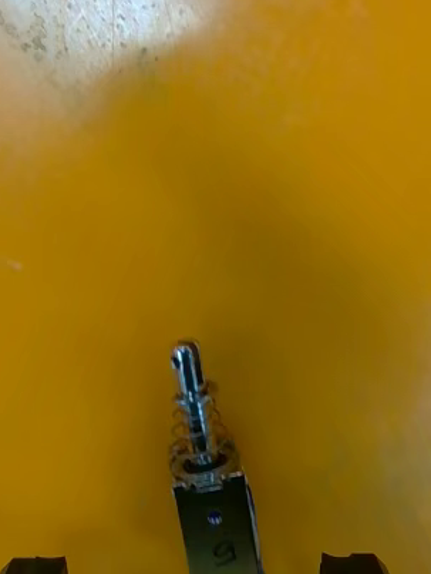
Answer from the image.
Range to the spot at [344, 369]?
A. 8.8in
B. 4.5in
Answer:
B
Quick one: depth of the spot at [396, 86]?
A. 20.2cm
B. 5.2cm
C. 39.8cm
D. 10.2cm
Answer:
D
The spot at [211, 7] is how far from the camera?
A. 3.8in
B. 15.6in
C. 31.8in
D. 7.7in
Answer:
A
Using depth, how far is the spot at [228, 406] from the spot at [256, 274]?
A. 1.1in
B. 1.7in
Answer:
A
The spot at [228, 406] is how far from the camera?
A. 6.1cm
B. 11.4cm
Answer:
B
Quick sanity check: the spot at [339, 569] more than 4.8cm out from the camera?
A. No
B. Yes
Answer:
B
